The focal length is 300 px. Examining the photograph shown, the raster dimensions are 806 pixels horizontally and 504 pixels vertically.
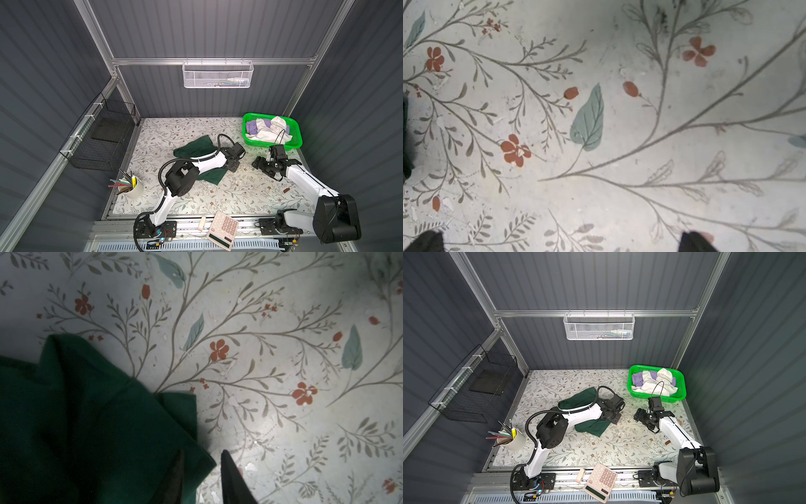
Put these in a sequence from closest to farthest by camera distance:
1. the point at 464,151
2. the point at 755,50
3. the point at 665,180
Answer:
1. the point at 755,50
2. the point at 665,180
3. the point at 464,151

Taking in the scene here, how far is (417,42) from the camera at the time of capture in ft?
0.576

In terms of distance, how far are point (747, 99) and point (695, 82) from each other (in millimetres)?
21

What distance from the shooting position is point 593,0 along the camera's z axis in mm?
139

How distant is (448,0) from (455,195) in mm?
118

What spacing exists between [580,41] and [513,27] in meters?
0.040

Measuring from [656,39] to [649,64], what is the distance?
0.011 metres

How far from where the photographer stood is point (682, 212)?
0.155 m

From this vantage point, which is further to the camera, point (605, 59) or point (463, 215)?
point (463, 215)

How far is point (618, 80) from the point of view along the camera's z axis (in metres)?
0.147

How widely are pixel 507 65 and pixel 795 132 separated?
0.137m

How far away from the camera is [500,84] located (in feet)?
0.544

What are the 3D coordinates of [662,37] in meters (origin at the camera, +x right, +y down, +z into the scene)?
(0.025, -0.038, 0.136)

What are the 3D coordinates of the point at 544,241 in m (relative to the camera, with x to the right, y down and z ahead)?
(-0.036, 0.061, 0.184)

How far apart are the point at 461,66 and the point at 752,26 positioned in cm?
15.1

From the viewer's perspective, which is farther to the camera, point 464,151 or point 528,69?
point 464,151

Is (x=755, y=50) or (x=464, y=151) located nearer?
(x=755, y=50)

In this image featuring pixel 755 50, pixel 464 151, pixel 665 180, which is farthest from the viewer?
pixel 464 151

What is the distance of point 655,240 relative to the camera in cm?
16.3

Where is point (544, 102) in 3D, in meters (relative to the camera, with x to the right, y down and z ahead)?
(-0.033, -0.012, 0.161)

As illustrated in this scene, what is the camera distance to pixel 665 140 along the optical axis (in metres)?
0.148

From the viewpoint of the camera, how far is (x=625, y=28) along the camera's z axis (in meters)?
0.139

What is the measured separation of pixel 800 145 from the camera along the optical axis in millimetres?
134
